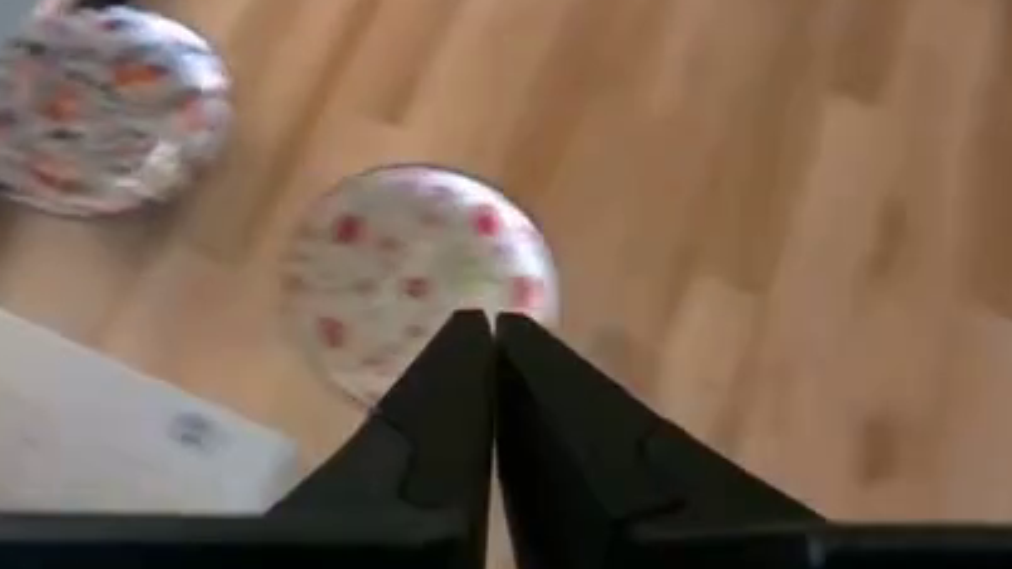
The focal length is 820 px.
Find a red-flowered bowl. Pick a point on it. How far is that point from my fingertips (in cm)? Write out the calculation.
Where the fingertips would meet: at (504, 356), depth ≈ 11.0 cm
Red-flowered bowl: at (414, 247), depth ≈ 41.8 cm
Ahead = object depth - fingertip depth = 41.8 - 11.0 = 30.8 cm
Right of the fingertips ≈ -1.8 cm
Down from the fingertips ≈ -0.1 cm
Total distance = √(ahead² + right² + down²) = √(30.8² + (-1.8)² + (-0.1)²) = 30.9 cm
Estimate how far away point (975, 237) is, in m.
0.455
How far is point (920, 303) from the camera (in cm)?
43.7
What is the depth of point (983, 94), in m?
0.496
